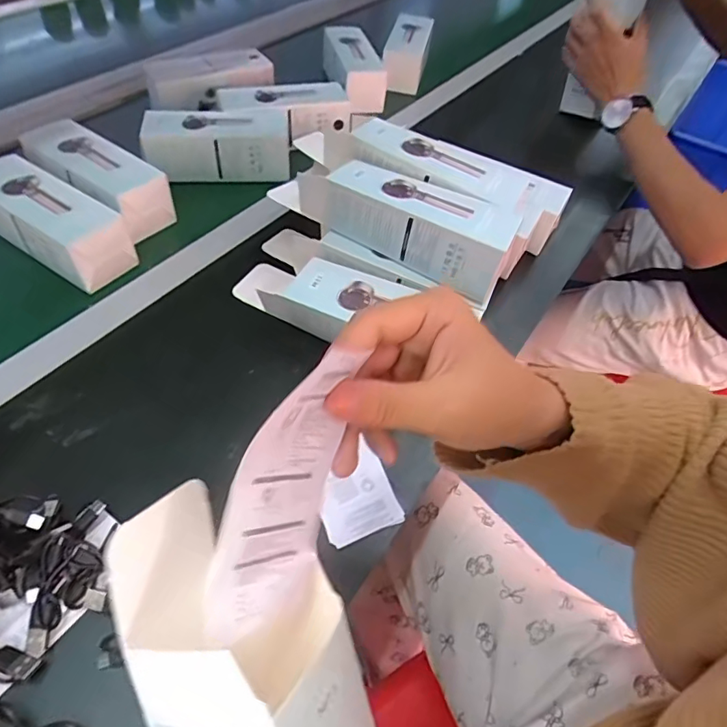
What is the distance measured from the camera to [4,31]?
3.616 ft

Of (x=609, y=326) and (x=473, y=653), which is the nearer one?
(x=473, y=653)

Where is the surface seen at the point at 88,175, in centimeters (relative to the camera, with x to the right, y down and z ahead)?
(-27.7, -18.9, 51.3)

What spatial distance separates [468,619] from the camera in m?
0.492

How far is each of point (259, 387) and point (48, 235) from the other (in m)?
0.235

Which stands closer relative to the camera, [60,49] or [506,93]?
[506,93]

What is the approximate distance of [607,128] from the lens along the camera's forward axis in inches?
28.76

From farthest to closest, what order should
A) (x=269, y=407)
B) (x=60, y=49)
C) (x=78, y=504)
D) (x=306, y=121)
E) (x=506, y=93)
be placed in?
(x=60, y=49), (x=506, y=93), (x=306, y=121), (x=269, y=407), (x=78, y=504)

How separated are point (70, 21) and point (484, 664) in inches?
56.45

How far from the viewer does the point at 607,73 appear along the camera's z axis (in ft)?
2.669

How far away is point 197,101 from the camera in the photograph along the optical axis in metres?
0.680

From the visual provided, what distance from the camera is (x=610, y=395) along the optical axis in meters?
0.299

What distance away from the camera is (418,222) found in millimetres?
412

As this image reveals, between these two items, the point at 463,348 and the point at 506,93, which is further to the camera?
the point at 506,93

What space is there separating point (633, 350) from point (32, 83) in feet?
4.628

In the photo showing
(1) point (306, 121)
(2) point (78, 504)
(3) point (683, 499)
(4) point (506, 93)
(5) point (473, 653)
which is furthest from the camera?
(4) point (506, 93)

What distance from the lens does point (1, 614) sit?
0.314m

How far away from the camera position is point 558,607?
0.490 meters

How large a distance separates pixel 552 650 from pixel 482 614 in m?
0.066

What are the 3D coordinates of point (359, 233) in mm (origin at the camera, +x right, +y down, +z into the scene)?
(-3, -117, 457)

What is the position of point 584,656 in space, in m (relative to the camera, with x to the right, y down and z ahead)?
(0.197, 0.261, 0.455)

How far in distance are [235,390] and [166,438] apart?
0.068 m

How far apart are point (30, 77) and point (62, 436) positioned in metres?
1.193
